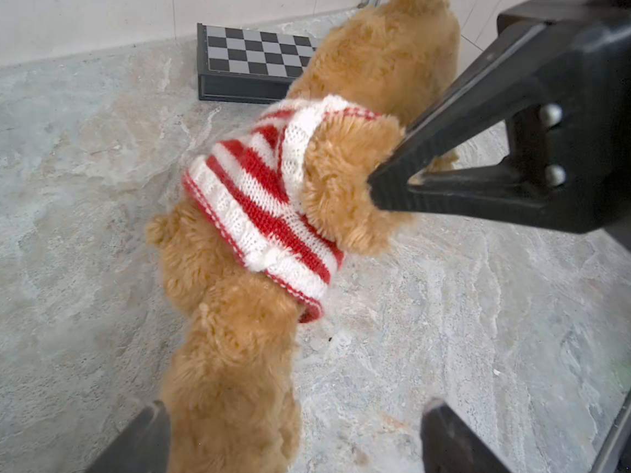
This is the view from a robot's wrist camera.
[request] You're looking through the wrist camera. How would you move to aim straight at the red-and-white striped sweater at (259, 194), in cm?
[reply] left: 1.3, then up: 2.2
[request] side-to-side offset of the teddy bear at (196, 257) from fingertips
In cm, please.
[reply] left: 4.4
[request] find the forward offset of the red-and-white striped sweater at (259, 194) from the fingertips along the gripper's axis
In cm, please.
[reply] 8.2
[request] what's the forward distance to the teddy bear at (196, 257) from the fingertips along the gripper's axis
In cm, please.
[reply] 8.1
